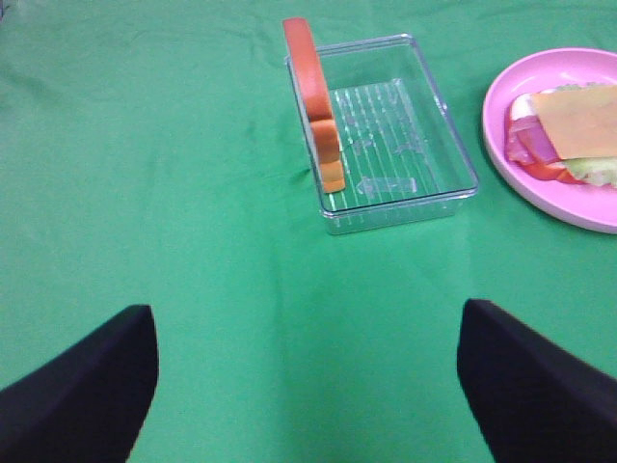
The distance from the camera to the surface at (13, 47) is 55 cm.
Seen from the camera, the surface at (378, 95) lies at a depth of 51 cm.
Subtracting the depth of the surface at (228, 380) from that of the surface at (125, 197) gives 8 cm.
